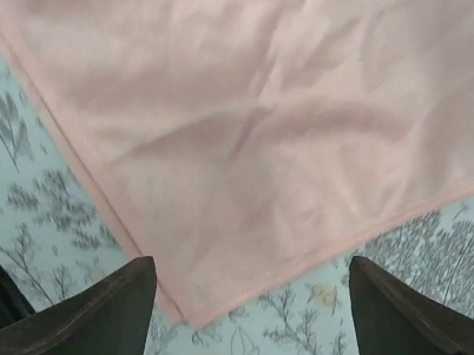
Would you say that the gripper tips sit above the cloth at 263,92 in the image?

No.

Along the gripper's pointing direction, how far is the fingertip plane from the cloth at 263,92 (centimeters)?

12cm.

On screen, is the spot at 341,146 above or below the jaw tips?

Above.

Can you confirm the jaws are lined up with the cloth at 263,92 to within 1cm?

No.

